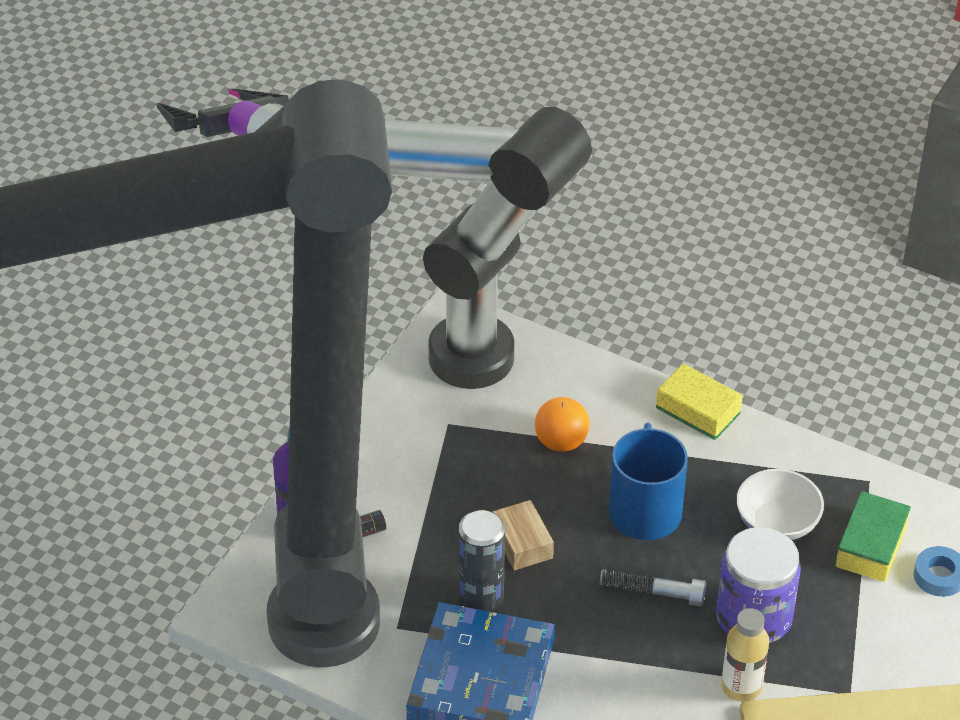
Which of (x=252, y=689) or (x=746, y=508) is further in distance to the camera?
(x=252, y=689)

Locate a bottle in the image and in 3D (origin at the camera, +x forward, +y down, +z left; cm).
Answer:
(745, 657), at (274.3, 33.2, -29.6)

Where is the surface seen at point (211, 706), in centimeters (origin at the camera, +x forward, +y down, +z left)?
(356.5, 50.2, 38.9)

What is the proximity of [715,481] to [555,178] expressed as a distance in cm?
46.7

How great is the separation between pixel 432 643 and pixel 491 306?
47.2 centimetres

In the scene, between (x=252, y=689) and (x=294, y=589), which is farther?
(x=252, y=689)

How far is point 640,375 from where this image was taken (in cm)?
315.4

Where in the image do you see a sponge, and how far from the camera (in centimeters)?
(873, 536), 292.2 centimeters

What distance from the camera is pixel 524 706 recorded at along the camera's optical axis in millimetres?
2757

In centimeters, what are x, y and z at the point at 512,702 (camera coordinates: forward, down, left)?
(276.1, 38.4, -3.6)

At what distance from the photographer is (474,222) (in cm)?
294.5

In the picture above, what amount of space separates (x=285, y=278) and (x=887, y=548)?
5.070ft

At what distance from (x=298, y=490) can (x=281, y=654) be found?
27.3cm

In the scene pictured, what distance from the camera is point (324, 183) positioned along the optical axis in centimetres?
230.4

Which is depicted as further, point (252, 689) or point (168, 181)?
point (252, 689)

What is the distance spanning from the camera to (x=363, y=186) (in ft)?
7.58

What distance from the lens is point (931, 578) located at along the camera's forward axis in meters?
2.90

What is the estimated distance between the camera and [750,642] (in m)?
2.73

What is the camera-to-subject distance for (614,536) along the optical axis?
2969mm
